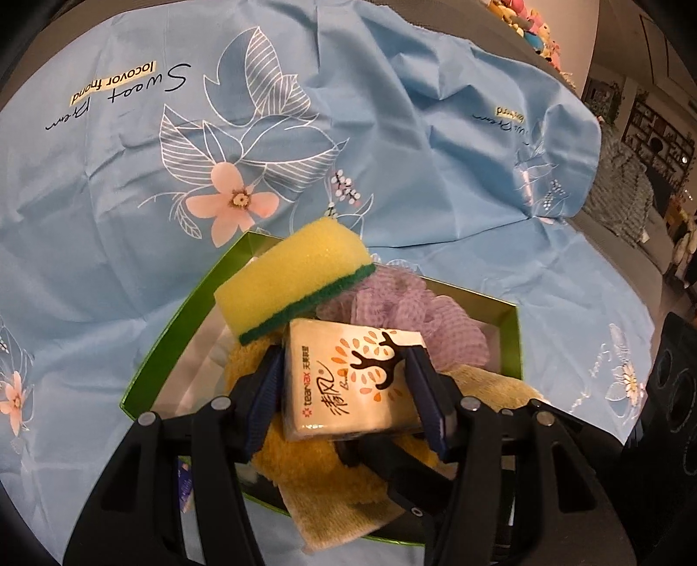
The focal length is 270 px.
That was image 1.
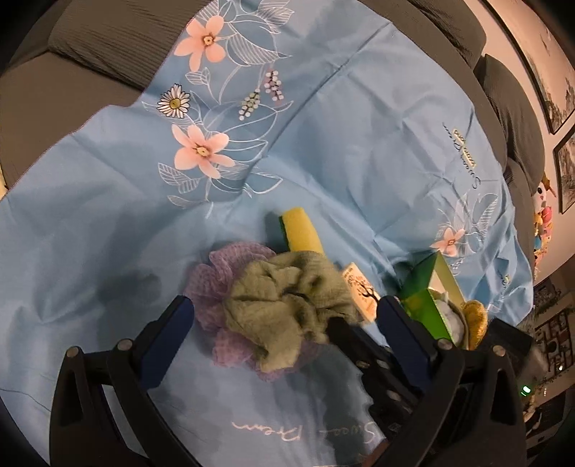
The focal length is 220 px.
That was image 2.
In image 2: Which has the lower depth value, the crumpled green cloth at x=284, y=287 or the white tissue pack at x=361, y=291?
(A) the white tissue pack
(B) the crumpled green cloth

B

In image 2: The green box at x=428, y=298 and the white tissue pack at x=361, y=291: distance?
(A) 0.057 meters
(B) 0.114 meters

B

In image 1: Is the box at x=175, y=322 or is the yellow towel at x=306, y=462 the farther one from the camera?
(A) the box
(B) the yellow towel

A

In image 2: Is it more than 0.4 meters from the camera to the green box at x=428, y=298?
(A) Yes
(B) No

B

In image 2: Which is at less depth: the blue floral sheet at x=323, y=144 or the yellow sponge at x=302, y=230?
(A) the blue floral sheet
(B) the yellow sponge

B

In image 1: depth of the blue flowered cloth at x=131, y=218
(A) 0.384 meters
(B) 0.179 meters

B

